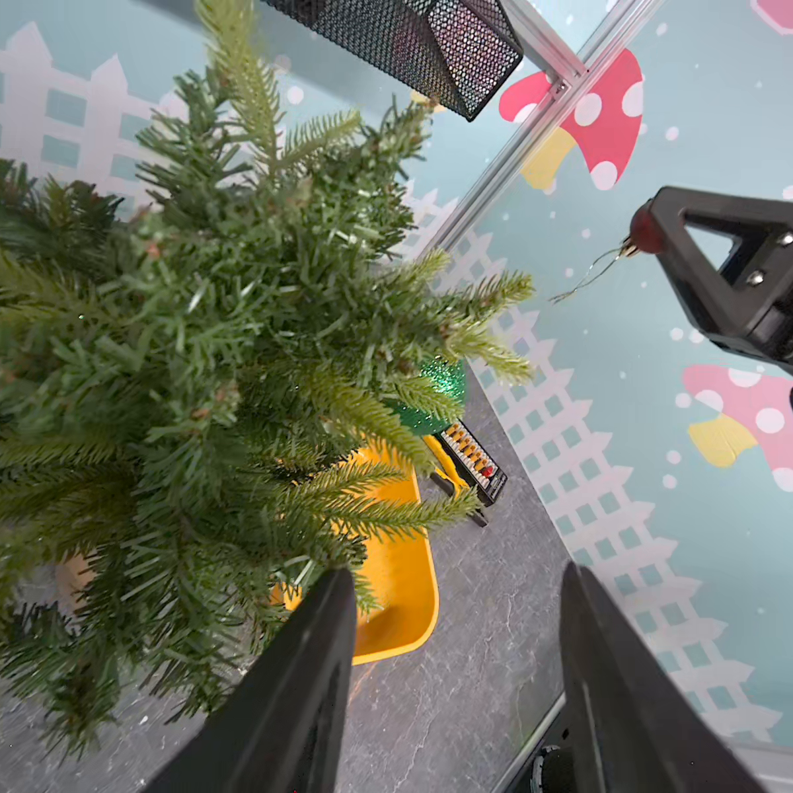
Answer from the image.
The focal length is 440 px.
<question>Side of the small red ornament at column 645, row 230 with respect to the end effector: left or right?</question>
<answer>From what I can see, right.</answer>
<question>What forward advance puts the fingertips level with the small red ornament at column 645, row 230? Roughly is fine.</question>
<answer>About 20 cm along the axis.</answer>
